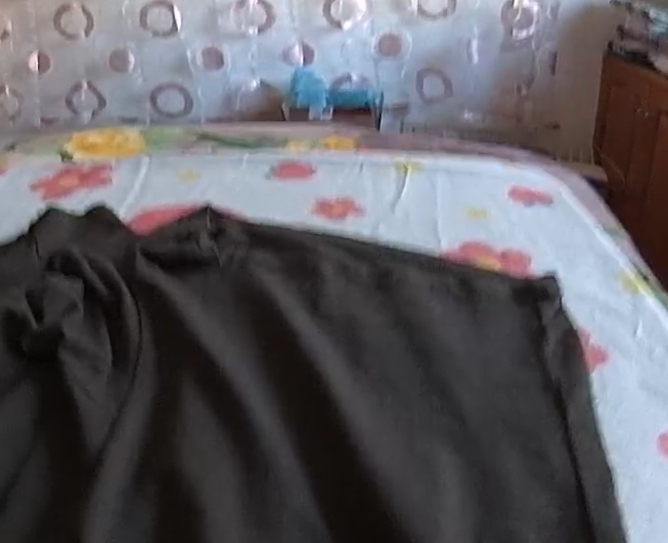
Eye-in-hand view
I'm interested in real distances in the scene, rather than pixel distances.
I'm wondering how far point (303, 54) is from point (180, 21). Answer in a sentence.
The actual distance between point (180, 21) and point (303, 54) is close to 1.4 feet.
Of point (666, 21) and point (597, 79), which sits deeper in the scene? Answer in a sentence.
Of point (666, 21) and point (597, 79), the more remote from the camera is point (597, 79).
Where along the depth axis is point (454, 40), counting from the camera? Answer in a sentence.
Measured from the camera, point (454, 40) is 6.7 feet away.
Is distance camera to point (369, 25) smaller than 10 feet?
yes
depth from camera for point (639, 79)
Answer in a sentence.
The depth of point (639, 79) is 6.1 feet.
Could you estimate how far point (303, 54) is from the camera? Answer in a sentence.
From where the picture was taken, point (303, 54) is about 6.8 feet away.
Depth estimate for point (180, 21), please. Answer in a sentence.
Point (180, 21) has a depth from the camera of 6.5 feet.
